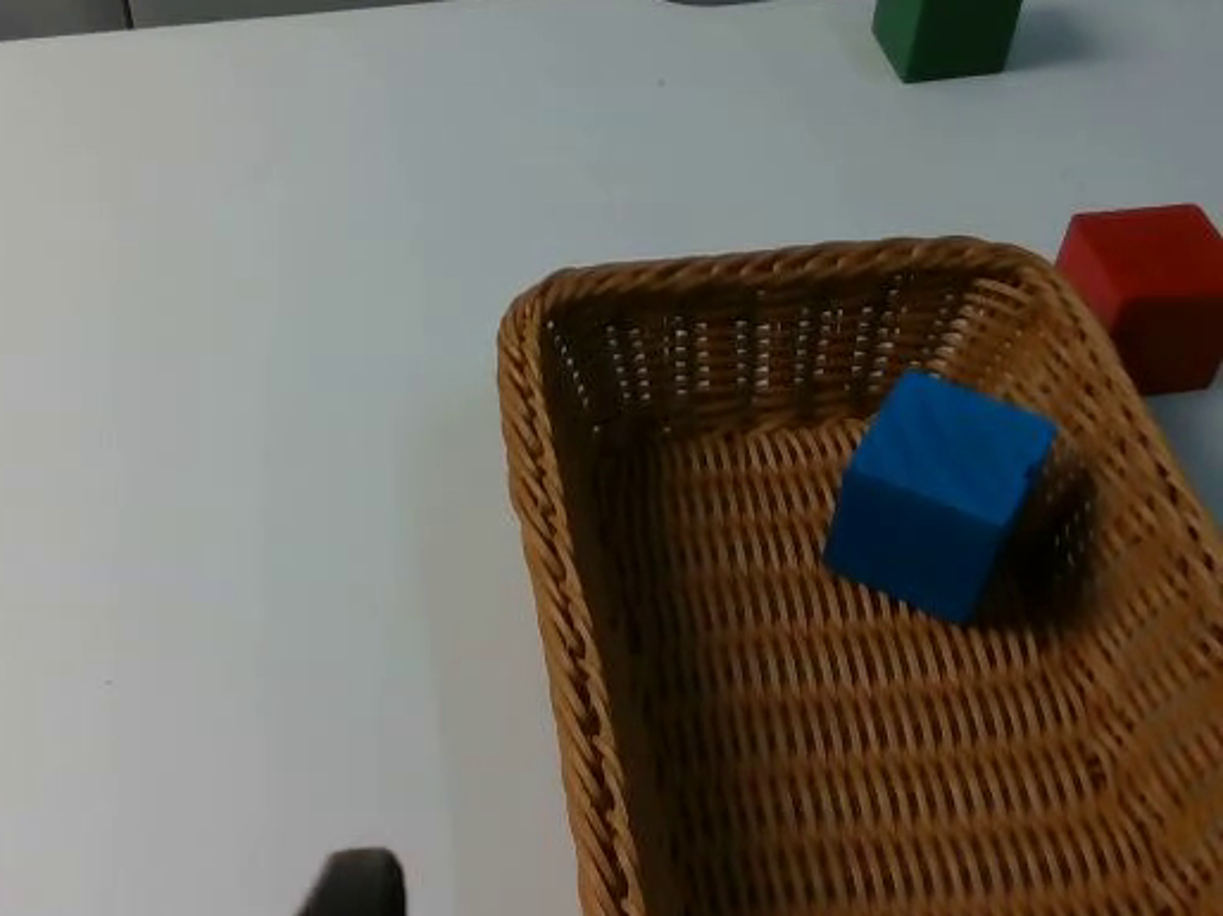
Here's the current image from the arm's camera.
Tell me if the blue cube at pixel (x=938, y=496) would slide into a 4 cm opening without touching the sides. no
